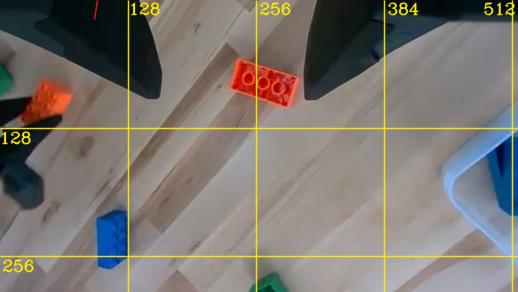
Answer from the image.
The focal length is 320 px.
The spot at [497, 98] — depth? approx. 28.8 centimetres
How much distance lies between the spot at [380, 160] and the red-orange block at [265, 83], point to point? approx. 13.8 centimetres
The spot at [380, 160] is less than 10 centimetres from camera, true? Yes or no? no
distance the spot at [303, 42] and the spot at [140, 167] approx. 24.3 centimetres
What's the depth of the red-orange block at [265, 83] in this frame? approx. 32.2 centimetres
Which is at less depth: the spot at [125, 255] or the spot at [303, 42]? the spot at [303, 42]
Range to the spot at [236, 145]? approx. 36.1 centimetres
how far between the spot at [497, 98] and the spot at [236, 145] approx. 25.3 centimetres
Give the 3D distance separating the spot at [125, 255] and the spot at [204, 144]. approx. 18.3 centimetres
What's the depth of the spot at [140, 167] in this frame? approx. 39.8 centimetres
